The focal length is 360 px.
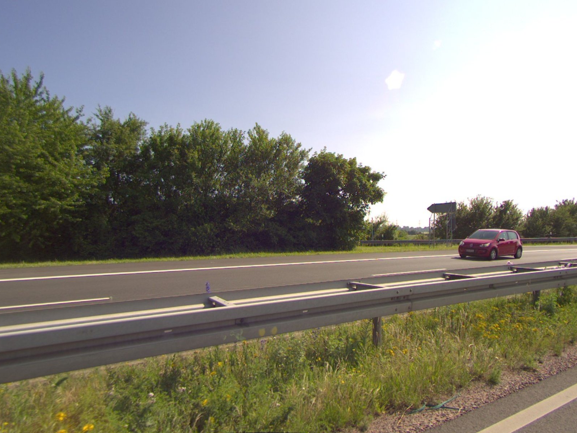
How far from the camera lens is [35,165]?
20036 millimetres

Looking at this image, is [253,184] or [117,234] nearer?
[253,184]

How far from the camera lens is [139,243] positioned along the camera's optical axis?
2114 cm

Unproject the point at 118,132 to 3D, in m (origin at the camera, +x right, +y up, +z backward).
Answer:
(-11.41, 5.41, -23.23)

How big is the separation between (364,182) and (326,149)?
314 centimetres

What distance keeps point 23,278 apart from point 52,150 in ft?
40.7

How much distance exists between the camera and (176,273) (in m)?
10.3

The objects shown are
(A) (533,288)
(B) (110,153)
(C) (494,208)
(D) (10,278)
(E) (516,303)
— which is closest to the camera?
(E) (516,303)

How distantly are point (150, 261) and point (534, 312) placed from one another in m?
11.6

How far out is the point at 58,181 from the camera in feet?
64.8

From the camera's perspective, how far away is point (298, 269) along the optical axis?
479 inches

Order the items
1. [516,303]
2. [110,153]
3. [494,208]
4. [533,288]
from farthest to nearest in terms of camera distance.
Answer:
[494,208]
[110,153]
[533,288]
[516,303]

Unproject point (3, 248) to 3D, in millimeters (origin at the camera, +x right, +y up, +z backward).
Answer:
(-18249, -1984, -21708)

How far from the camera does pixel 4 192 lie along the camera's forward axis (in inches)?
858

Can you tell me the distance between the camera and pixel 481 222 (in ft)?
145

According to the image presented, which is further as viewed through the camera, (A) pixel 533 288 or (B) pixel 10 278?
(B) pixel 10 278

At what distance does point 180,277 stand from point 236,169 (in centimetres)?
1303

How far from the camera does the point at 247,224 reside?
2045 cm

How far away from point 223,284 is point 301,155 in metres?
15.5

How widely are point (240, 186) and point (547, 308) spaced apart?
62.4ft

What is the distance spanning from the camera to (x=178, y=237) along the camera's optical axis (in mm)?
18958

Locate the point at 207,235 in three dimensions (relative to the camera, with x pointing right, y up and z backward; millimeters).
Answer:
(-4532, -1009, -19617)

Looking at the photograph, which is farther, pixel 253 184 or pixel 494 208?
pixel 494 208
